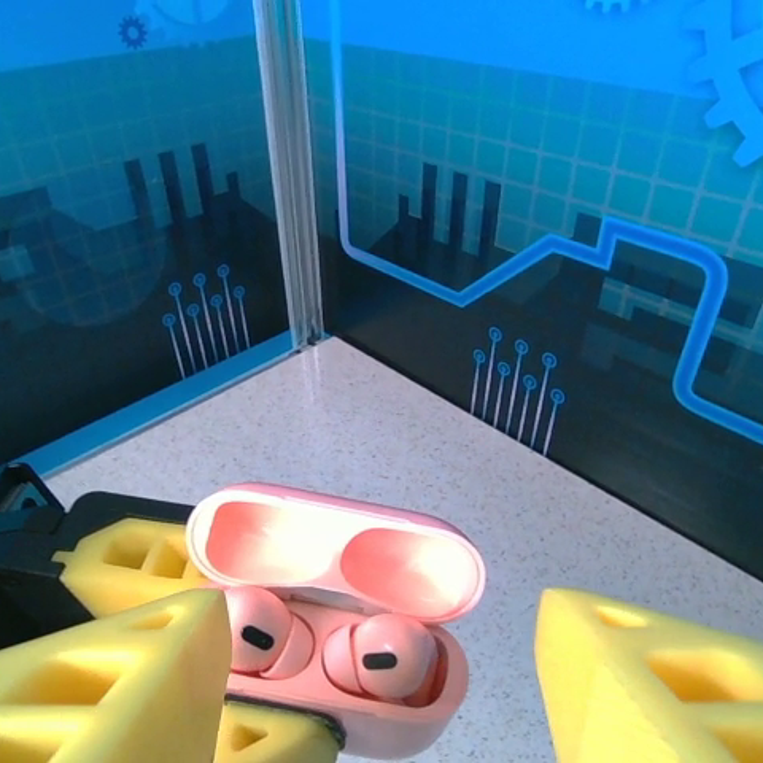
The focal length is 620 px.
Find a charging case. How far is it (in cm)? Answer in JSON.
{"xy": [344, 563], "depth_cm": 12.3}
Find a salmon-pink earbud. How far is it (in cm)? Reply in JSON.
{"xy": [272, 642], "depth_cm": 11.5}
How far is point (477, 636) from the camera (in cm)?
55.1
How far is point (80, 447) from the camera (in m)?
0.773
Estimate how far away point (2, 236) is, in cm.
64.6
